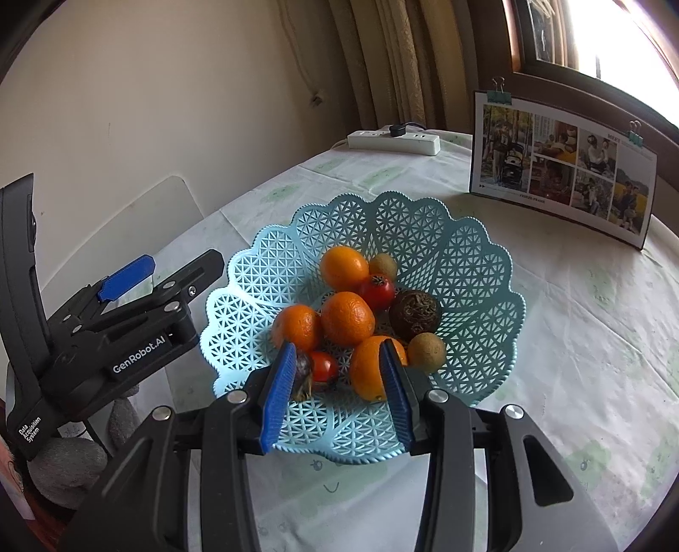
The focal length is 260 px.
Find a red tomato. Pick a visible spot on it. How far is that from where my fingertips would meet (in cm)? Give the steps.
Where the fingertips would meet: at (339, 352), depth: about 12.9 cm
Red tomato: at (378, 292), depth: about 18.8 cm
Forward = object depth - fingertip depth = 18.8 - 12.9 = 5.9 cm
Right of the fingertips: about 2.9 cm
Down from the fingertips: about -2.8 cm
Total distance = sqrt(forward^2 + right^2 + down^2) = sqrt(5.9^2 + 2.9^2 + (-2.8)^2) = 7.1 cm
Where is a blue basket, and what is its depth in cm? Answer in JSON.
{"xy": [446, 257], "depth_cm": 20.0}
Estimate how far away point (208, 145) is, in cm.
57.8
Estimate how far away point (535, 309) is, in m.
0.172
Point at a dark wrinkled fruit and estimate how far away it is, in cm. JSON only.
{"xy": [416, 311], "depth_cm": 17.2}
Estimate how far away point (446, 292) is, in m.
0.193
